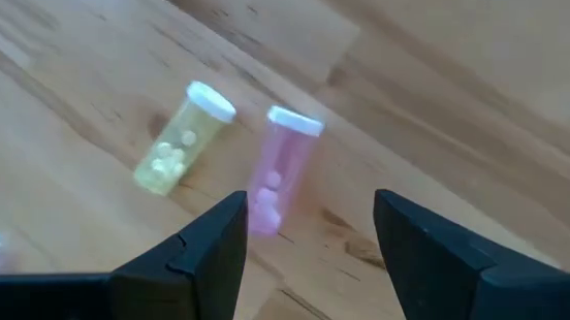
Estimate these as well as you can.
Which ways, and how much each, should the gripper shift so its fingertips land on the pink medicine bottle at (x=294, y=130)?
0.005 metres to the left / 0.000 metres up / 0.075 metres forward
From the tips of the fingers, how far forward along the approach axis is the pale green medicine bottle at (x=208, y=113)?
0.077 metres
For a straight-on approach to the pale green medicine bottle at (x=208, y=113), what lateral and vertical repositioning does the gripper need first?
0.051 metres to the left / 0.010 metres up
